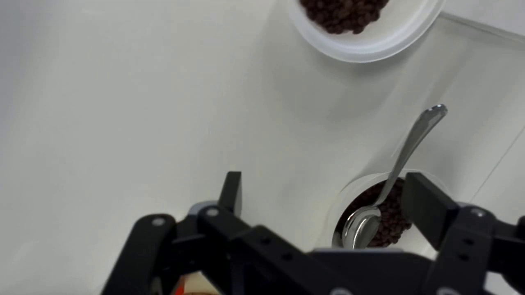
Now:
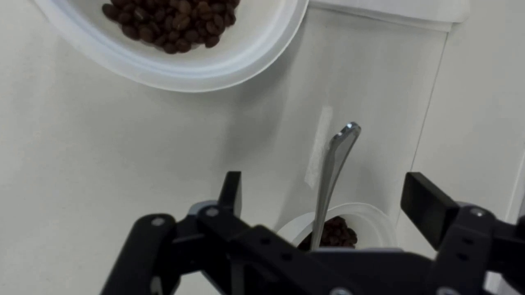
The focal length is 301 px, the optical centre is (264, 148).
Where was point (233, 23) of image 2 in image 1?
[376, 19]
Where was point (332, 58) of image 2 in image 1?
[445, 60]
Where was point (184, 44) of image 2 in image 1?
[339, 29]
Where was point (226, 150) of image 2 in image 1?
[341, 107]
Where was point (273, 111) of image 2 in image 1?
[384, 89]
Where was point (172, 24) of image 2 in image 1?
[337, 14]
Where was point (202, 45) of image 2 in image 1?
[351, 31]
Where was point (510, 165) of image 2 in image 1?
out of view
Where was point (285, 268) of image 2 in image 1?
on the gripper
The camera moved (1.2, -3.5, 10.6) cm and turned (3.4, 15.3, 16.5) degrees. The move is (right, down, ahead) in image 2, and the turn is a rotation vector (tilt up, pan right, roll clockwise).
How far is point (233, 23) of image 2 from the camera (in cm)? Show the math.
In image 1: (376, 19)
Lens distortion: small
With the camera's turn undone = (376, 19) rotated by (-3.4, -15.3, -16.5) degrees = (255, 31)
Shift in x = 255 - 233 = 22 px
Pixels from centre = 255 - 264 = -9 px
Depth = (focal length × move right - pixels from centre × move ahead) / shift = (301 × 1.2 - (-9) × 10.6) / 22 = (361.2 - (-95.4)) / 22 = 456.6 / 22 = 20.8 cm
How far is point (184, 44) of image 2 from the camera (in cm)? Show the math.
In image 1: (339, 29)
Lens distortion: small
With the camera's turn undone = (339, 29) rotated by (-3.4, -15.3, -16.5) degrees = (225, 46)
Shift in x = 225 - 184 = 41 px
Pixels from centre = 225 - 264 = -39 px
Depth = (focal length × move right - pixels from centre × move ahead) / shift = (301 × 1.2 - (-39) × 10.6) / 41 = (361.2 - (-413.4)) / 41 = 774.6 / 41 = 18.9 cm
